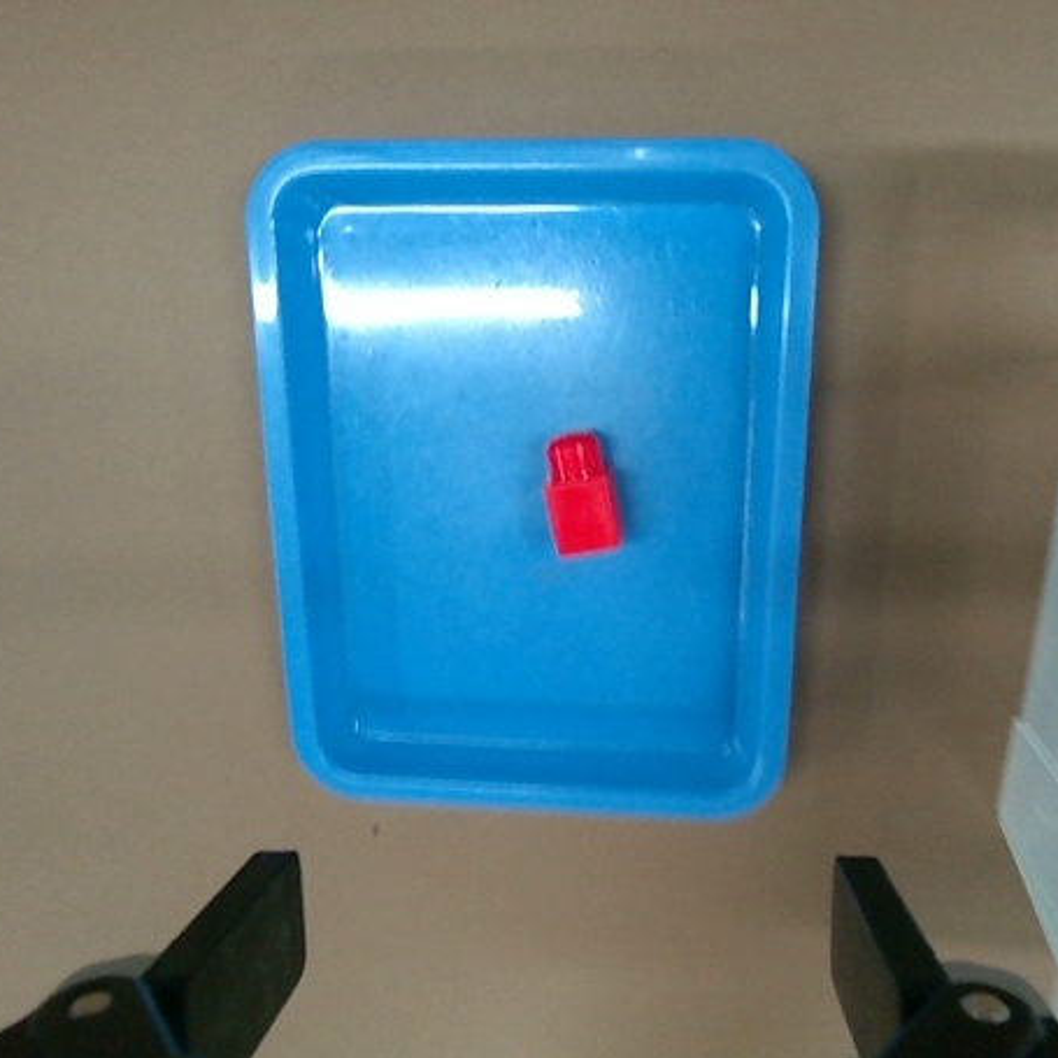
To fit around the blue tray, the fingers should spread 10.4 in.
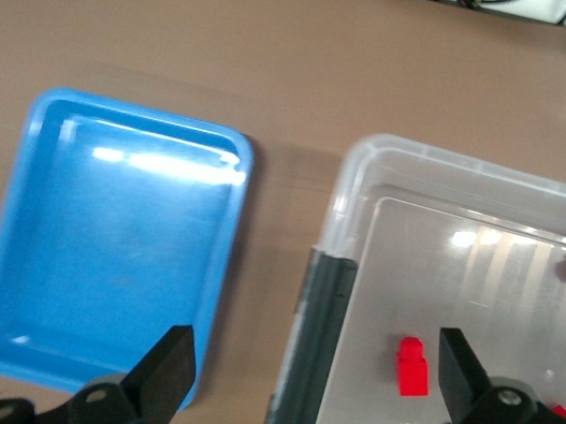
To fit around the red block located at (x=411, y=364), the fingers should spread 1.2 in.
